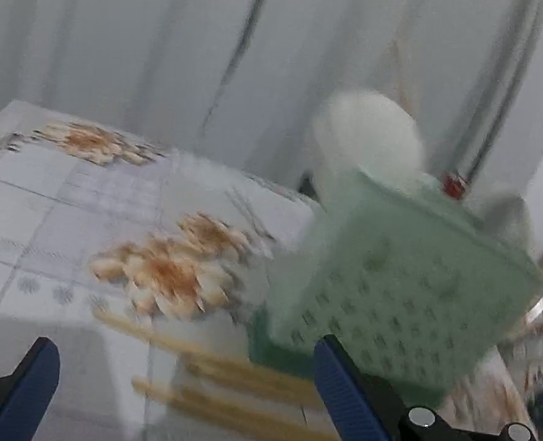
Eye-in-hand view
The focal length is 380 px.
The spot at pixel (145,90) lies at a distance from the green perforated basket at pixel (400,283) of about 106.5 centimetres.
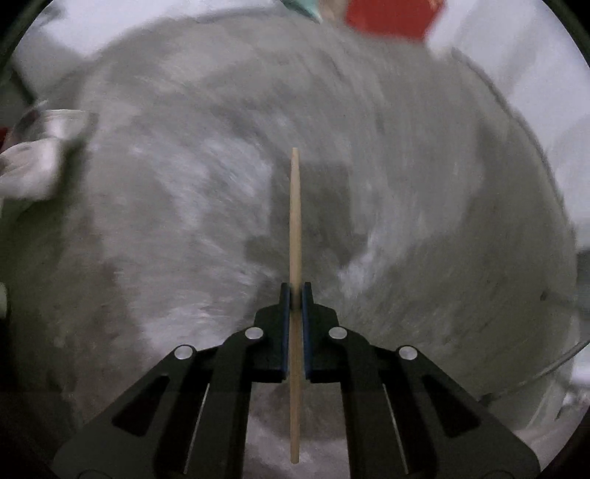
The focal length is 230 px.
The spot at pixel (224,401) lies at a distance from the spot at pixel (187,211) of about 15.5 centimetres.
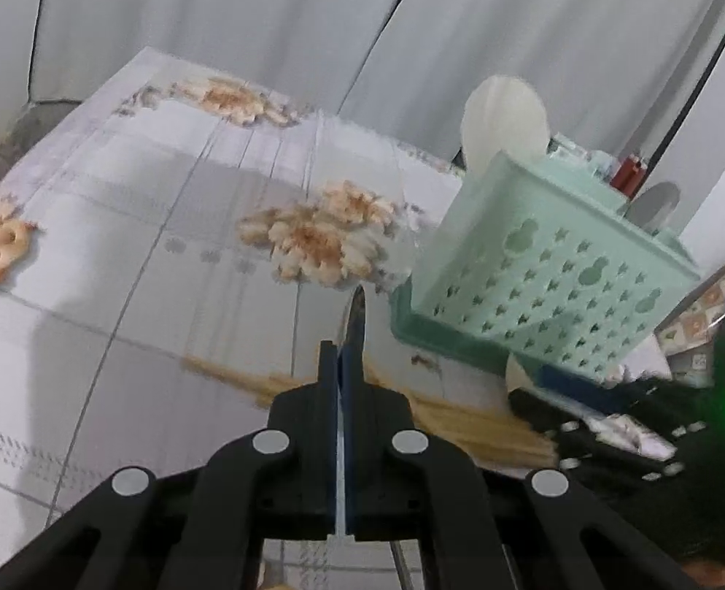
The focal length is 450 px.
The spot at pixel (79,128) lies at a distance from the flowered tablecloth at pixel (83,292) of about 19.5 centimetres.
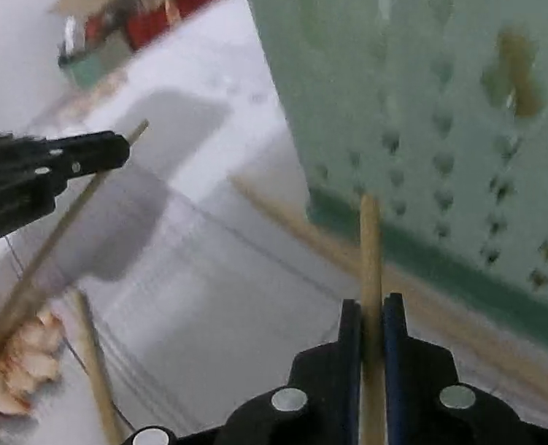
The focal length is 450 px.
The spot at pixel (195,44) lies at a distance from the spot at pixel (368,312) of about 31.5 centimetres.
